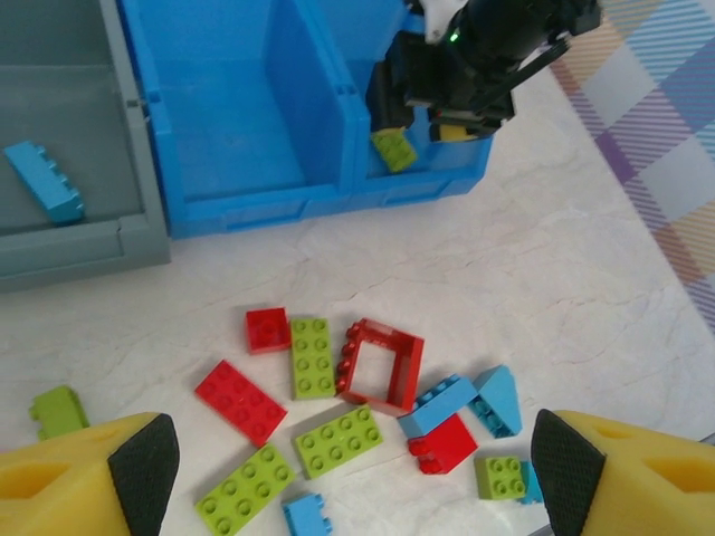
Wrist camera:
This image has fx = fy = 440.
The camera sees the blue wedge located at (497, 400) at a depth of 37.1 centimeters.
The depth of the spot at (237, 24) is 44.3 centimeters.
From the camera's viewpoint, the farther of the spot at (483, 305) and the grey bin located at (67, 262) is the spot at (483, 305).
